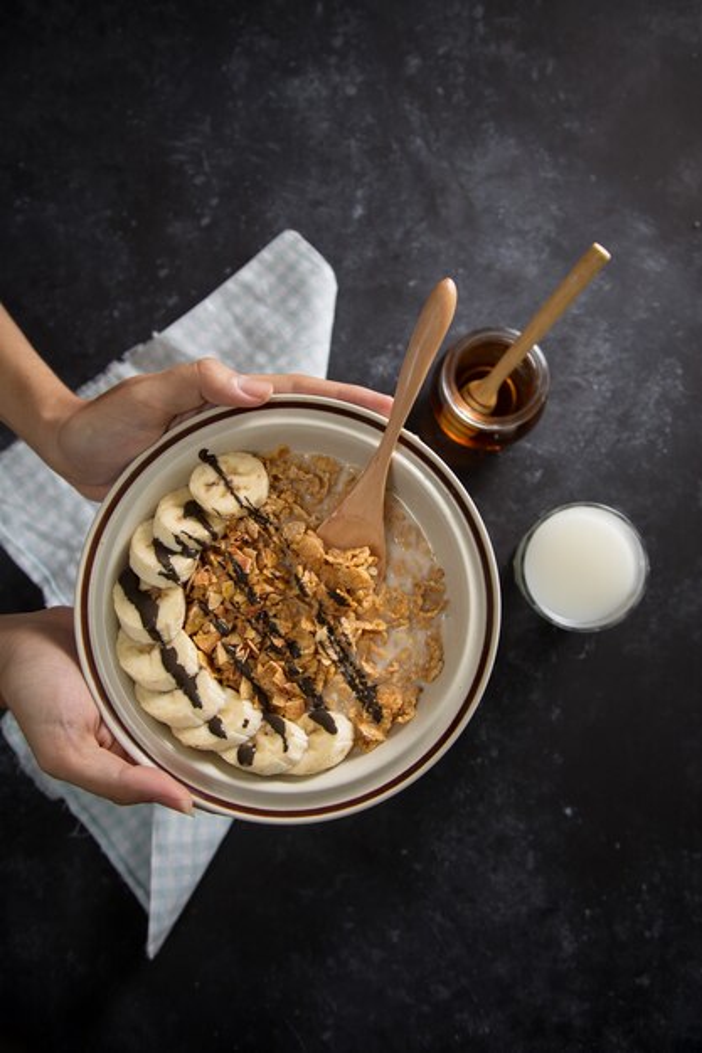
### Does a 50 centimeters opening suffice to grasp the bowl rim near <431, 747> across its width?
Yes.

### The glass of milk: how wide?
The breadth of the glass of milk is about 7.5 centimeters.

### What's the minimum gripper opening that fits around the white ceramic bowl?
The white ceramic bowl is approximately 21.0 centimeters in width.

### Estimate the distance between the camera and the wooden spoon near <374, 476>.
The depth of the wooden spoon near <374, 476> is 73.1 centimeters.

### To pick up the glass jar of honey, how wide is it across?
To grasp the glass jar of honey, the gripper must open about 7.0 centimeters.

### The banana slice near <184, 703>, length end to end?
End to end, the banana slice near <184, 703> spans about 4.2 centimeters.

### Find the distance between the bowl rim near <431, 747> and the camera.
From the lens, the bowl rim near <431, 747> is about 72.1 centimeters away.

